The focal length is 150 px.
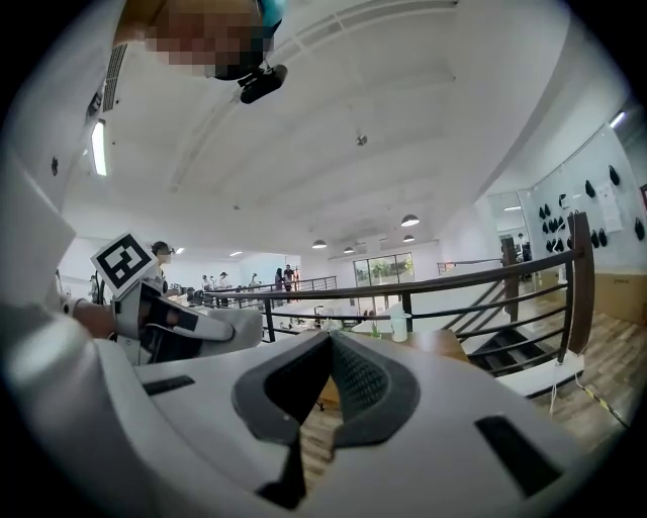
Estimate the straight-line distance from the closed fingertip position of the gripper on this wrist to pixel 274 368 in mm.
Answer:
49

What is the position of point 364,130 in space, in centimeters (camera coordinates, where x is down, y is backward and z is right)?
(-235.8, -233.0, 68.8)

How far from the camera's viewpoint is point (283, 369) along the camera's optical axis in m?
0.064

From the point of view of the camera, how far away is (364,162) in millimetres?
3142

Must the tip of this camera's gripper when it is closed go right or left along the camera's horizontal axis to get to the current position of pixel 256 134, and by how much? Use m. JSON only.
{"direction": "left", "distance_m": 1.249}

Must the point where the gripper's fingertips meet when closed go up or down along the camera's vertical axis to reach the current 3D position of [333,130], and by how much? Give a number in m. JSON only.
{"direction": "up", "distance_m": 2.345}

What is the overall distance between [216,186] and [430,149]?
16.757 feet

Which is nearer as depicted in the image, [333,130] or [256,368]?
[256,368]

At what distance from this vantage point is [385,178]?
3.649 meters

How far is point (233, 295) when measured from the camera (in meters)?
1.901

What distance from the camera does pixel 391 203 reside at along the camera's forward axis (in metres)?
4.638

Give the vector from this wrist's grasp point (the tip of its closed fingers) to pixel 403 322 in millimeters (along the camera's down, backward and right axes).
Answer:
(294, -614, 409)

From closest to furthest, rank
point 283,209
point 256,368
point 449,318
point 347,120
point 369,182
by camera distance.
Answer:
point 256,368
point 449,318
point 347,120
point 369,182
point 283,209

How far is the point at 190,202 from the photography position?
307.8 centimetres

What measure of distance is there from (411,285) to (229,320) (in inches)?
40.09

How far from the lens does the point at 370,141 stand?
2.582 meters

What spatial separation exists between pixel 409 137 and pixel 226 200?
14.959ft

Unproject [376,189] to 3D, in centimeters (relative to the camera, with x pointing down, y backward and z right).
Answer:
(-191.8, -407.1, 140.8)

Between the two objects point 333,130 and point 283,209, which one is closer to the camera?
point 333,130

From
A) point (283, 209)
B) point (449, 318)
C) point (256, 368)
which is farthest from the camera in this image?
point (283, 209)

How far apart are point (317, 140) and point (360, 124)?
2.741ft

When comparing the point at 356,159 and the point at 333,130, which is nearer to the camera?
the point at 333,130

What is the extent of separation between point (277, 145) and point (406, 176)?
3237 millimetres

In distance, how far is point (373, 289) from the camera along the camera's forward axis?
104.9 centimetres

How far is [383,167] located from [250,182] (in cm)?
327.1

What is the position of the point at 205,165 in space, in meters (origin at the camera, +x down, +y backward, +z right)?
(-1.893, -2.395, -2.528)

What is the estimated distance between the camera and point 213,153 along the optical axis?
2201 mm
